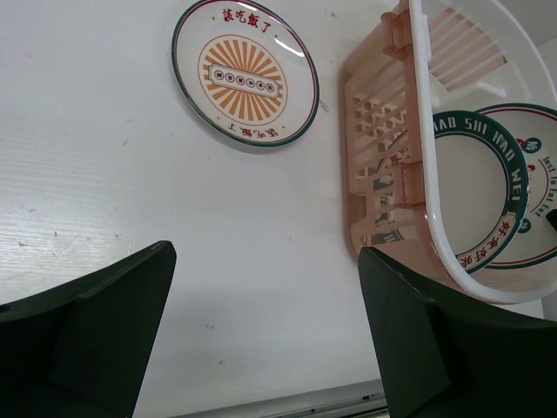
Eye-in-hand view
**To place the rack at x=426, y=131 at the red-character plate at x=535, y=199, which direction across the image would it travel, left or right?**
right

**Up or down in the image: which way must the red-character plate at x=535, y=199 move to reach the rack at x=426, y=131?**
up

**Which side of the image should the green-lettered plate at x=475, y=192 move toward to become horizontally centred?**
left

**Does a 30 centimetres forward stroke of the gripper leave the fingertips short of the green-lettered plate at x=475, y=192? (yes/no)**
no

